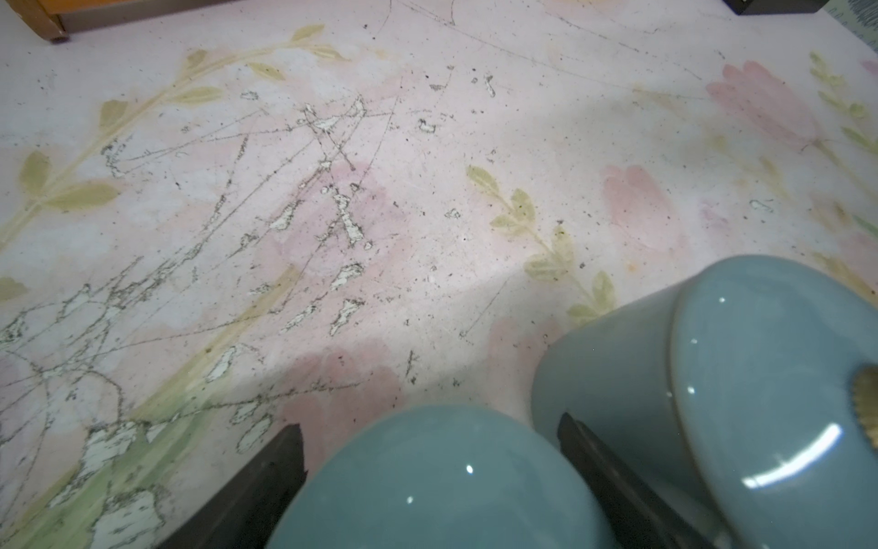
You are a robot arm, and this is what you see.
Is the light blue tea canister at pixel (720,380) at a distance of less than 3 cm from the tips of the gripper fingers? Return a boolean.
false
